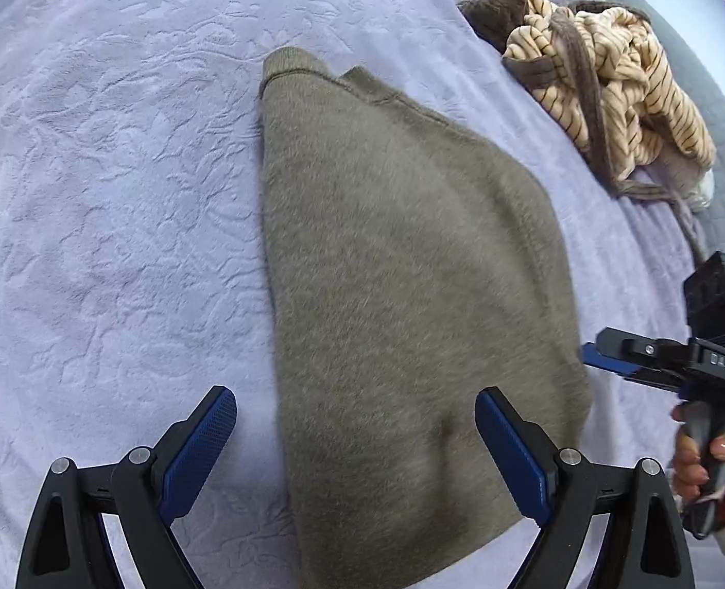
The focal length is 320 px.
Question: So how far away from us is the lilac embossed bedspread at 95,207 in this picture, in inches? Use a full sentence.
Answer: The camera sees the lilac embossed bedspread at 95,207 at a depth of 4.5 in.

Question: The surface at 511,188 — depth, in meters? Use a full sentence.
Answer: The distance between the lens and the surface at 511,188 is 0.204 m.

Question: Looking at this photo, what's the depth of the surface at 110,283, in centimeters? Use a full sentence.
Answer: From the viewpoint of this photo, the surface at 110,283 is 11.4 cm away.

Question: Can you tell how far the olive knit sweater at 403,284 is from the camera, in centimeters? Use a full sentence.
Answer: The depth of the olive knit sweater at 403,284 is 14.7 cm.

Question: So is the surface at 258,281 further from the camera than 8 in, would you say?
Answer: no

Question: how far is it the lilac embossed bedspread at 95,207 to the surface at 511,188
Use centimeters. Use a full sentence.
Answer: Measured in 3D, the distance from the lilac embossed bedspread at 95,207 to the surface at 511,188 is 26.0 cm.

